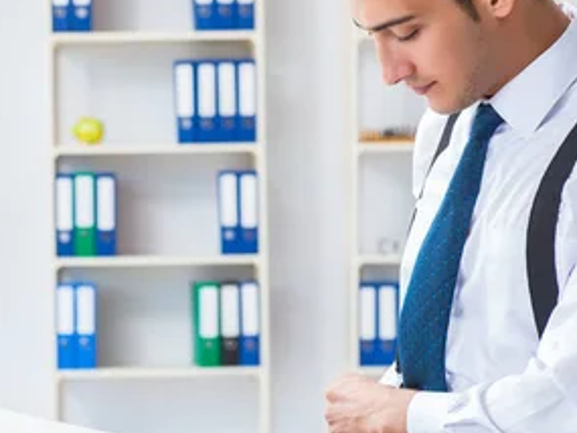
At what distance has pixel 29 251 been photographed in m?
5.53

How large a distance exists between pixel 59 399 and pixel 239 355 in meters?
0.63

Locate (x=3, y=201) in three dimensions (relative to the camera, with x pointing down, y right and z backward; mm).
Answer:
(-53, -991, -5524)

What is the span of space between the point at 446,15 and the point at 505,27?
2.9 inches

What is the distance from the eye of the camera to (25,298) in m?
5.54

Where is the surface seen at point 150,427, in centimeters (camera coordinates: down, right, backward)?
(74, -48, -562)

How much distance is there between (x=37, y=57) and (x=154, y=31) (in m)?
0.42

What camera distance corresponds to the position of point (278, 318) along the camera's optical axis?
5679 mm

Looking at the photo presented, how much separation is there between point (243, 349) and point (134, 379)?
0.49 m

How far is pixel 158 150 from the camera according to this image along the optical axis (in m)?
5.27

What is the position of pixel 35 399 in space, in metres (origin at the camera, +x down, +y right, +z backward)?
(0.64, -0.88, -5.54)

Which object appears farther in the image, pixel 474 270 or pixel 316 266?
pixel 316 266

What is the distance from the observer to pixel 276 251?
568cm

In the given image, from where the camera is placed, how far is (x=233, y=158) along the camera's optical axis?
562 centimetres

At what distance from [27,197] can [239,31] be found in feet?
3.10

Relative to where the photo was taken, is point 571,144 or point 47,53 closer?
point 571,144

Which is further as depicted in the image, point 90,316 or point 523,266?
point 90,316

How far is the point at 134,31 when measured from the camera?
18.4 ft

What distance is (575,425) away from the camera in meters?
1.54

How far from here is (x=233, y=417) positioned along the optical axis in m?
5.65

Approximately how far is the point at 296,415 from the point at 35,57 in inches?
61.2
